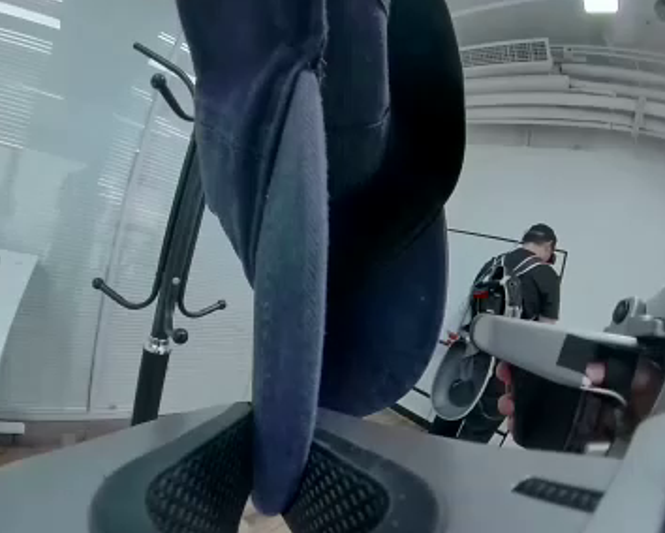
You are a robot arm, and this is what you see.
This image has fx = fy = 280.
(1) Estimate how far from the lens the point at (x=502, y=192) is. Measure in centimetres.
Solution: 239.1 centimetres.
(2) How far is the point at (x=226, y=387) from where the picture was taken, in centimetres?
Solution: I'd say 177.9 centimetres.
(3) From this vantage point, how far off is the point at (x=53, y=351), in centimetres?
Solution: Estimated at 87.6 centimetres.
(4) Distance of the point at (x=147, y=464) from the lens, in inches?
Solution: About 2.0 inches.
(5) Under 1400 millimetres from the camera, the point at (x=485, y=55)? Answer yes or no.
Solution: No.
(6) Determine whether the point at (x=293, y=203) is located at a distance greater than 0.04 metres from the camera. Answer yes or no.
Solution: Yes.
